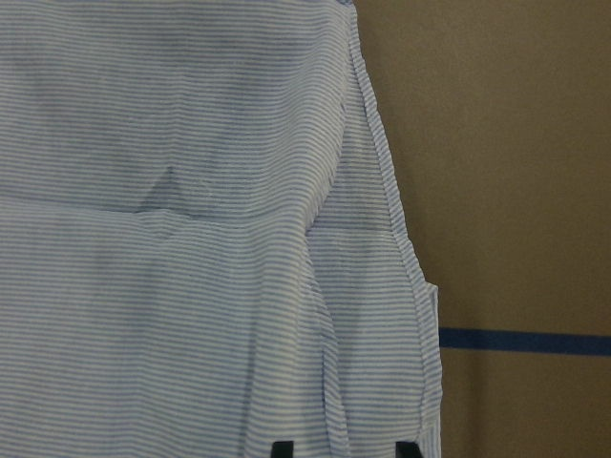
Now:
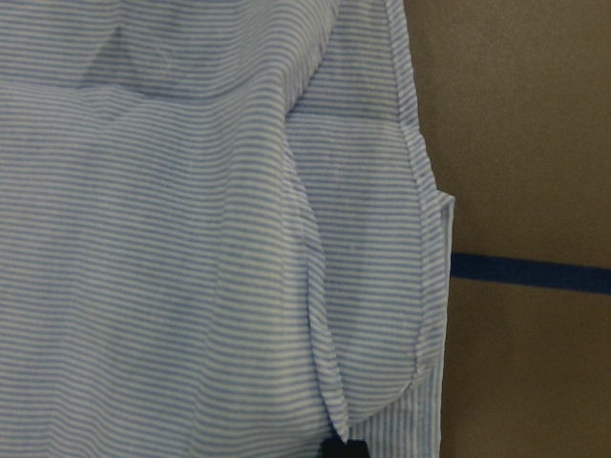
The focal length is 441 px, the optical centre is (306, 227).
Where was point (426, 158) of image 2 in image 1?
[415, 258]
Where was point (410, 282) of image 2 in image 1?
[413, 356]
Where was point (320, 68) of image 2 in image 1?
[330, 193]
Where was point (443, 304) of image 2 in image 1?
[439, 372]
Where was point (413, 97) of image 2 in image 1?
[401, 212]
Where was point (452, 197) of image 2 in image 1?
[436, 287]
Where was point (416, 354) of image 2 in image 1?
[421, 414]
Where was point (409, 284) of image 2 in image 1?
[410, 357]
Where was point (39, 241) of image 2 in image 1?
[107, 340]
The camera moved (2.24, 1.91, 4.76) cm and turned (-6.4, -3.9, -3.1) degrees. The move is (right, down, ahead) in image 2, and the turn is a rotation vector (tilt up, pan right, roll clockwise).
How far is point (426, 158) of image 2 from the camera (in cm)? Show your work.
Same point in image 1: (415, 258)
Lens distortion: small
Without the rotation = (415, 258) rotated by (6.4, 3.9, 3.1) degrees = (447, 216)
Shift in y = 216 − 158 = 58 px
Pixels from centre = 216 − 227 = -11 px
Depth = (focal length × move down − pixels from centre × move ahead) ÷ shift = (441 × 1.91 − (-11) × 4.76) ÷ 58 = (842.31 − (-52.36)) ÷ 58 = 894.67 ÷ 58 = 15.4 cm
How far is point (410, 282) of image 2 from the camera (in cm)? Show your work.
Same point in image 1: (413, 356)
Lens distortion: small
Without the rotation = (413, 356) rotated by (6.4, 3.9, 3.1) degrees = (436, 312)
Shift in y = 312 − 282 = 30 px
Pixels from centre = 312 − 227 = 85 px
Depth = (focal length × move down − pixels from centre × move ahead) ÷ shift = (441 × 1.91 − 85 × 4.76) ÷ 30 = (842.31 − 404.6) ÷ 30 = 437.71 ÷ 30 = 14.6 cm
